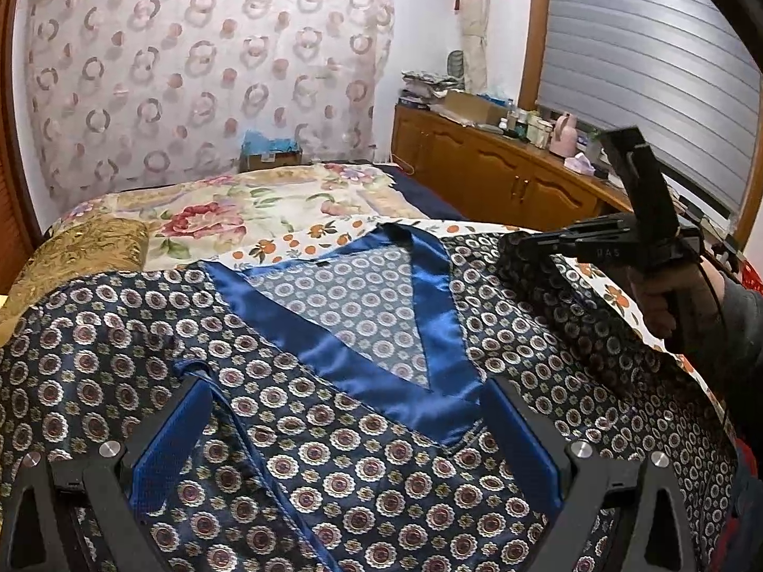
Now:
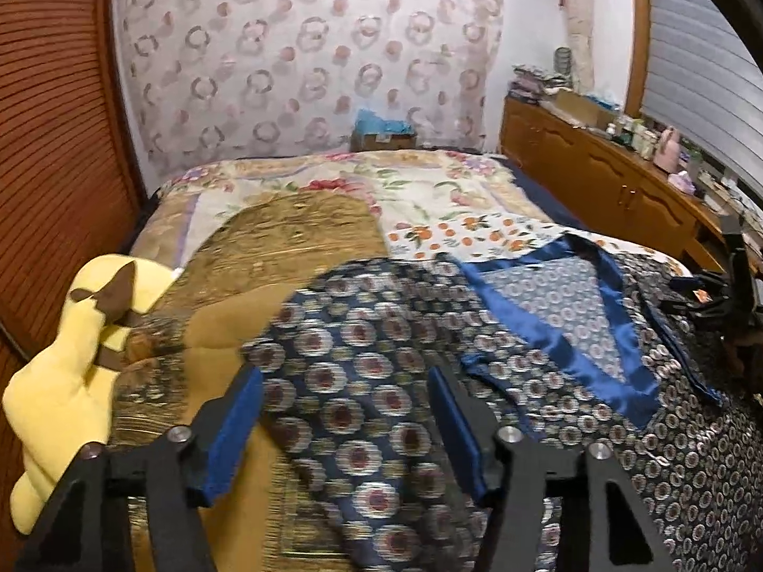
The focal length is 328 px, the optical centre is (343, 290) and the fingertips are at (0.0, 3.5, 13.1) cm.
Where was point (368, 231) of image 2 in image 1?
[120, 249]
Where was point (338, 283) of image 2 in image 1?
[55, 298]
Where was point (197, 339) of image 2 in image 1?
out of view
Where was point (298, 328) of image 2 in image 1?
[19, 336]
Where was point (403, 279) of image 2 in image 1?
[126, 290]
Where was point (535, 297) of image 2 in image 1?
[310, 295]
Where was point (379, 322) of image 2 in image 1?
[71, 329]
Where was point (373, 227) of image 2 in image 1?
[126, 245]
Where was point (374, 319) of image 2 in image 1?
[67, 327]
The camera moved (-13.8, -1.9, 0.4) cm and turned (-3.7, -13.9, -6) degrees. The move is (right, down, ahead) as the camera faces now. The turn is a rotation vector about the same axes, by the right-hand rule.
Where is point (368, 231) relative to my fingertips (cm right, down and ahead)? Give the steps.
In image 1: (120, 249)
Lens distortion: too large to triangulate
Depth ≈ 24.9 cm
Right of the camera = (x - centre x) · depth / focal length = (368 - 343) · 24.9 / 328 = 1.9 cm
Down from the camera = (y - centre y) · depth / focal length = (231 - 290) · 24.9 / 328 = -4.5 cm
Offset = (right, down, depth) - fingertips = (1.9, -4.5, 24.9) - (0.0, 3.5, 13.1) = (1.9, -8.0, 11.8) cm
Would closing now pinch that exact spot? no
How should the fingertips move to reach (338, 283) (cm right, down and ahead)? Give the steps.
In image 1: (55, 298)
Lens distortion: too large to triangulate
Depth ≈ 18.3 cm
Right of the camera = (x - centre x) · depth / focal length = (338 - 343) · 18.3 / 328 = -0.3 cm
Down from the camera = (y - centre y) · depth / focal length = (283 - 290) · 18.3 / 328 = -0.4 cm
Offset = (right, down, depth) - fingertips = (-0.3, -0.4, 18.3) - (0.0, 3.5, 13.1) = (-0.3, -3.9, 5.2) cm
Would closing now pinch that exact spot? no
